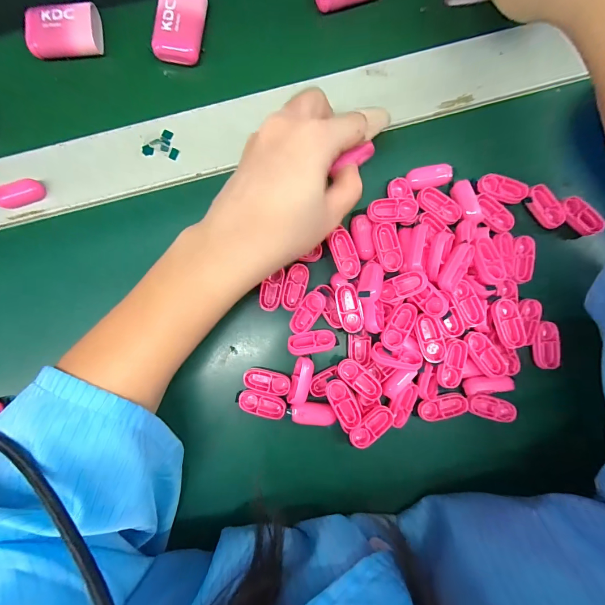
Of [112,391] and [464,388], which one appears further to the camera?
[464,388]

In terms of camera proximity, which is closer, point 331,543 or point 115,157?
point 331,543

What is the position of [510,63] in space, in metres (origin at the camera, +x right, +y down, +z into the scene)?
(0.155, -0.179, 0.258)

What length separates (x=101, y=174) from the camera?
0.794ft

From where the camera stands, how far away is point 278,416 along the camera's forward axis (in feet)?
0.750

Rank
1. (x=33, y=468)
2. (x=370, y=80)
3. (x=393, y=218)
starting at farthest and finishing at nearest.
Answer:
(x=370, y=80)
(x=393, y=218)
(x=33, y=468)

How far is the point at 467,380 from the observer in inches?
9.33

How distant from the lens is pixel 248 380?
23.0 cm

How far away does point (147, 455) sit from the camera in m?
0.181

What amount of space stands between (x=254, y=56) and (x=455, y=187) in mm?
206

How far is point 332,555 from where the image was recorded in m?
0.182

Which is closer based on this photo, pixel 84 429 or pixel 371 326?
pixel 84 429

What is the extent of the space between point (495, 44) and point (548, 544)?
1.105 ft

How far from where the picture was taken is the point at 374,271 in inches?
8.97

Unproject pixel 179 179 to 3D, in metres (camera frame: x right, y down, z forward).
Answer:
(-0.092, -0.091, 0.243)

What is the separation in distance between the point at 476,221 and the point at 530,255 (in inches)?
1.85

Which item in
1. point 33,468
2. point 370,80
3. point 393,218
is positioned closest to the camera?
point 33,468

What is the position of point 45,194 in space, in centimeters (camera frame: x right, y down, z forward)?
(-19.1, -8.0, 23.7)

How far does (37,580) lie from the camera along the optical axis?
0.134 meters

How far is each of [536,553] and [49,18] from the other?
1.495 ft

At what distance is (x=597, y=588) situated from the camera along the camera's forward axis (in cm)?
14.2

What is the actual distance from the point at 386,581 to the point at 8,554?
181mm

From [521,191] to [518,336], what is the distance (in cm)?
10.5
